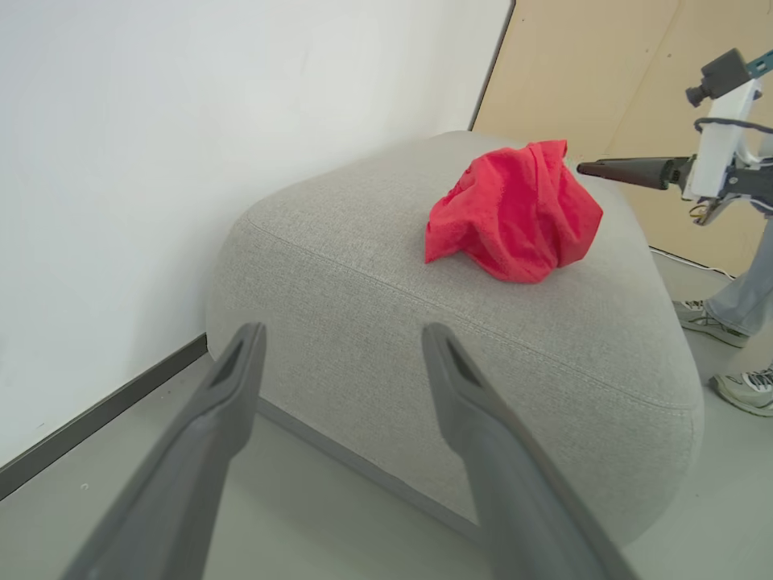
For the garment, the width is 16 centimeters.
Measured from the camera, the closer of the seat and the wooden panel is the seat.
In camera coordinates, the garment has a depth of 36 centimeters.
